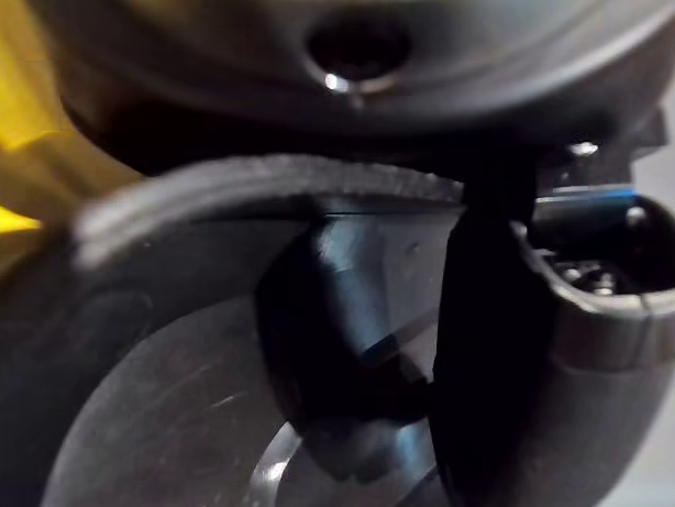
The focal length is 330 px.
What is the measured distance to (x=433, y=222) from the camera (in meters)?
0.081

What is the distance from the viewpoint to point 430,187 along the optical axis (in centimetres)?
6.2

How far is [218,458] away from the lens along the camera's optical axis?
0.067 metres

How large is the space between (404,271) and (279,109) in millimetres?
52

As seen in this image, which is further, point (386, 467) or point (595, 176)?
point (386, 467)

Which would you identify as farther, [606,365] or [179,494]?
[179,494]

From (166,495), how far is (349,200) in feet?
0.219

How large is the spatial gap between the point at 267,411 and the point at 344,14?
0.241 ft

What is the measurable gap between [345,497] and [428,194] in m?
0.080

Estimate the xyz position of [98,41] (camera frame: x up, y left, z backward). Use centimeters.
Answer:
(2.2, 2.5, -3.7)

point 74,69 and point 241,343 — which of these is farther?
point 241,343

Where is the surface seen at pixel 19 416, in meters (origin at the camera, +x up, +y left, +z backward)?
(-0.020, 0.040, -0.041)

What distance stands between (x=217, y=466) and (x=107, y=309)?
0.042m

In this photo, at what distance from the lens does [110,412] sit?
0.054 meters

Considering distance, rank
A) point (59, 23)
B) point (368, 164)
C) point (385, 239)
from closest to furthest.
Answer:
point (59, 23), point (368, 164), point (385, 239)

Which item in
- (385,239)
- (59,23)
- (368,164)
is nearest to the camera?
(59,23)

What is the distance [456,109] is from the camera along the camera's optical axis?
46 millimetres

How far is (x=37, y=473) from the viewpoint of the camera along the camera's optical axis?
46mm

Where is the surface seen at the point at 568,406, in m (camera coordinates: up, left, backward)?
(-0.022, -0.034, -0.045)

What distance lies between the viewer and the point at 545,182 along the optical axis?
0.163ft

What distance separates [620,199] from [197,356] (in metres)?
0.073

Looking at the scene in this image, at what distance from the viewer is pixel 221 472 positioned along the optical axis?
6.8cm

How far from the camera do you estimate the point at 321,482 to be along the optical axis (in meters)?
0.081
